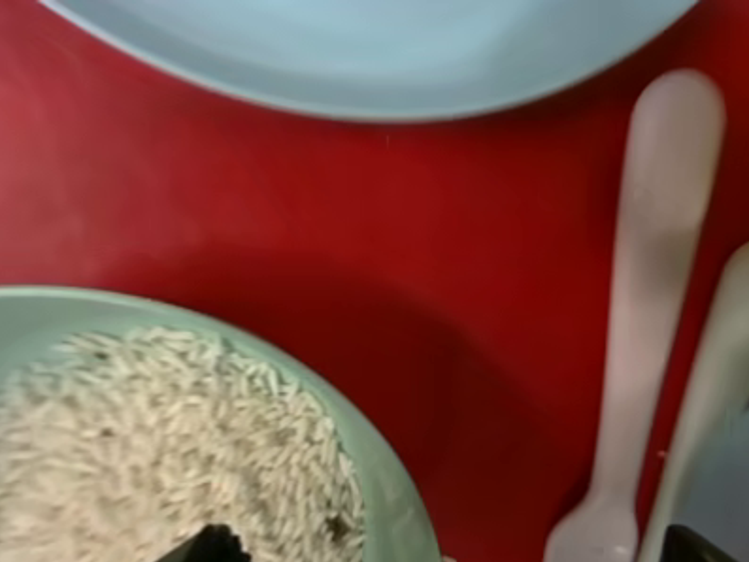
Operator: Is rightward gripper motion going to take it away from the light blue plate at 363,59?
Robot: yes
Operator: I need the gripper to get away from the light blue plate at 363,59. In the image, should it go down or up?
Robot: down
